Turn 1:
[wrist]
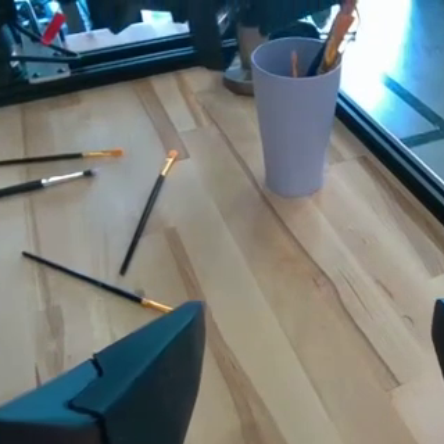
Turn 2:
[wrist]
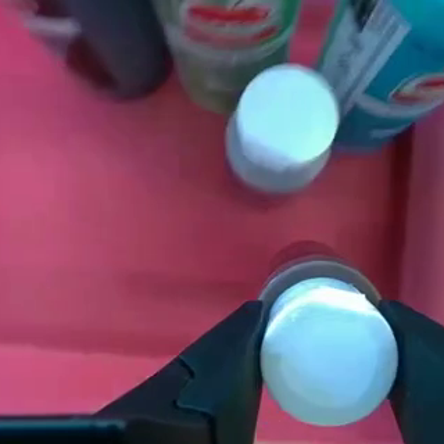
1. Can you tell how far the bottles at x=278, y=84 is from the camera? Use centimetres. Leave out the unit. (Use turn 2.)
11.8
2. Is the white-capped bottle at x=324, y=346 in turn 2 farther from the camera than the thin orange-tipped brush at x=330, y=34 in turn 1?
no
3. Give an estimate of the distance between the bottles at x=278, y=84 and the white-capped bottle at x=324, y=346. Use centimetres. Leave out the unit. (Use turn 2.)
7.0
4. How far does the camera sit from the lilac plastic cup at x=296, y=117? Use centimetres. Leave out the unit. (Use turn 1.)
37.8
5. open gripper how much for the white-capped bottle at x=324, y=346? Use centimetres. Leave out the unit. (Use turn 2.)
2.6
